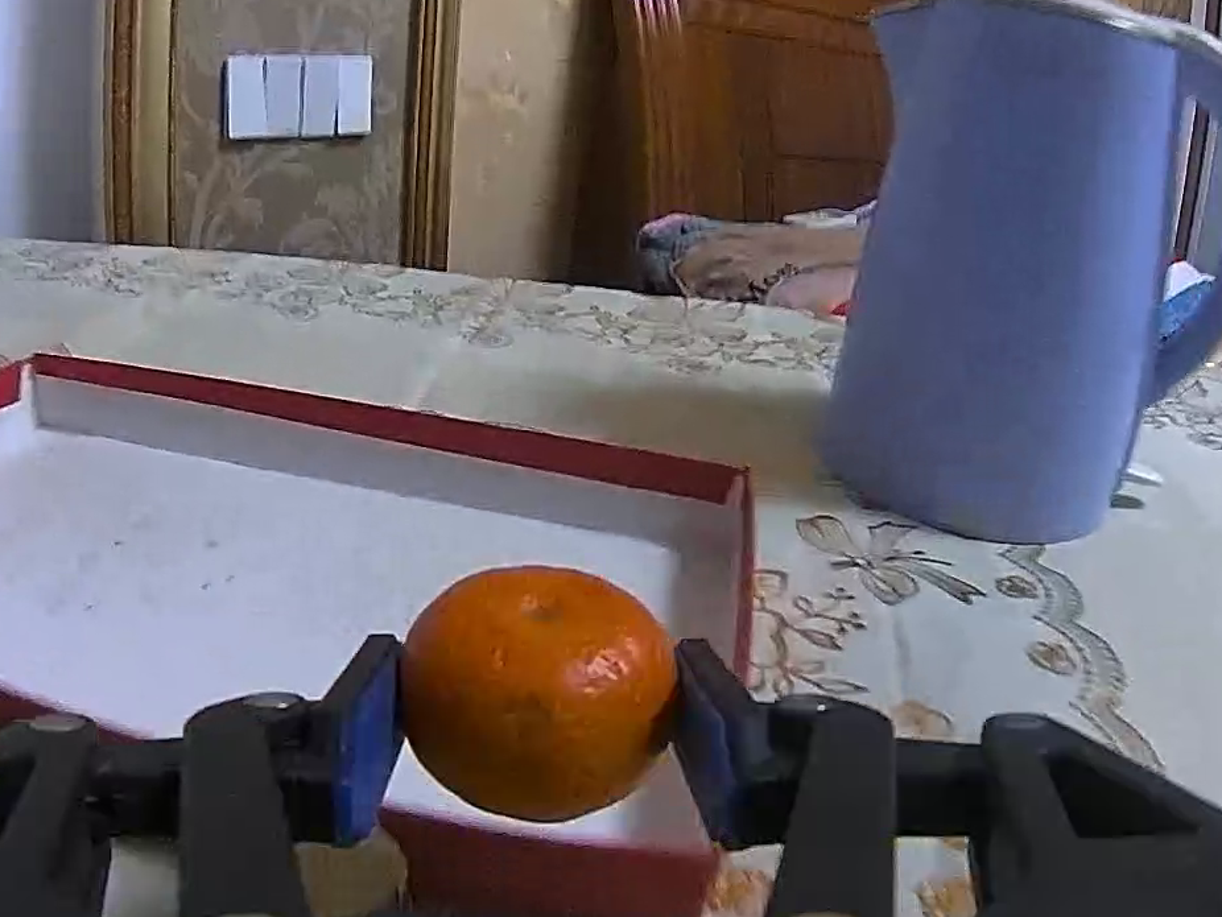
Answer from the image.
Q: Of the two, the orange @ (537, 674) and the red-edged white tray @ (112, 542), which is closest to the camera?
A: The orange
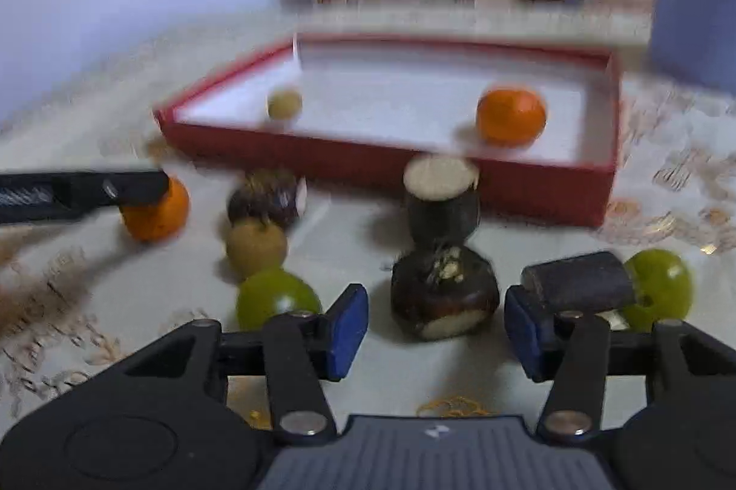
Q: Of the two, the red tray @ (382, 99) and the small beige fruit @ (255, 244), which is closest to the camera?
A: The small beige fruit
